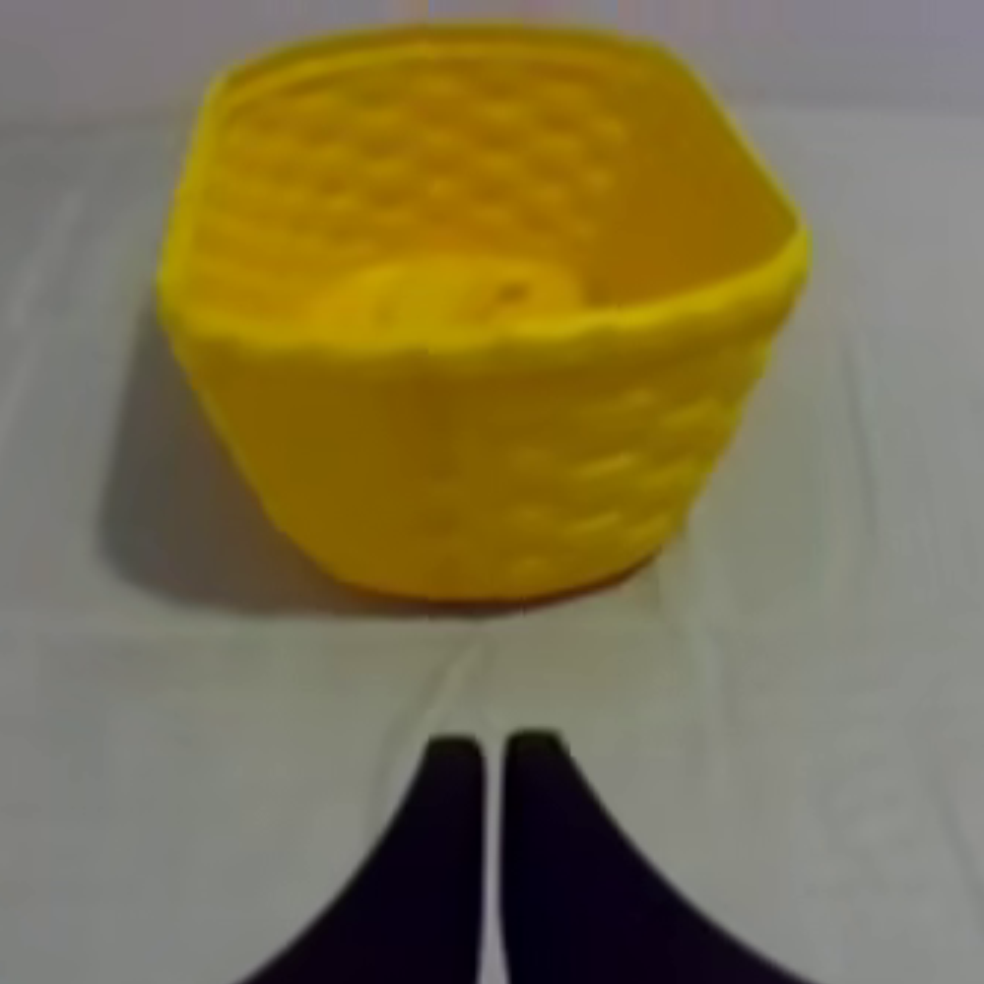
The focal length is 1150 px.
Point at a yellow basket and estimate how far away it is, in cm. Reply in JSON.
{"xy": [489, 444], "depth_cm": 30.5}
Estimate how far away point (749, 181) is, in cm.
36.3
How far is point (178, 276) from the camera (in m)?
0.315
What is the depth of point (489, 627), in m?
0.365
